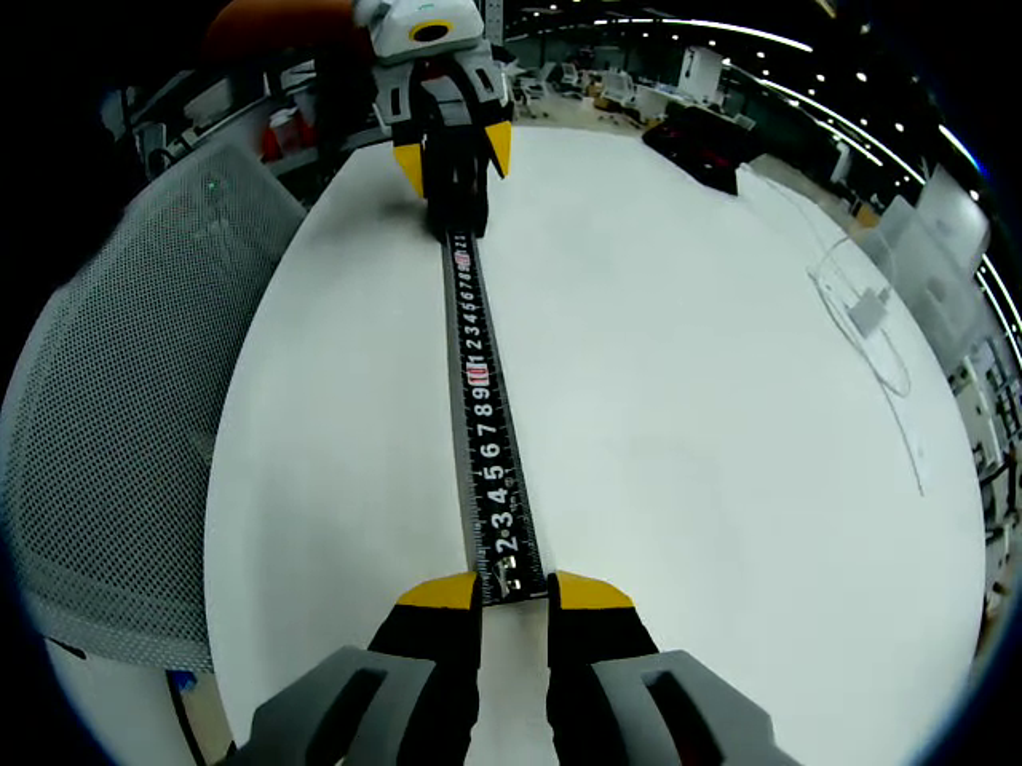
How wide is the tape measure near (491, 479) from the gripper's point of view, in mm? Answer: Approximately 26 mm
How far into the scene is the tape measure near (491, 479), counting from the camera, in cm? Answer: Approximately 14.0 cm
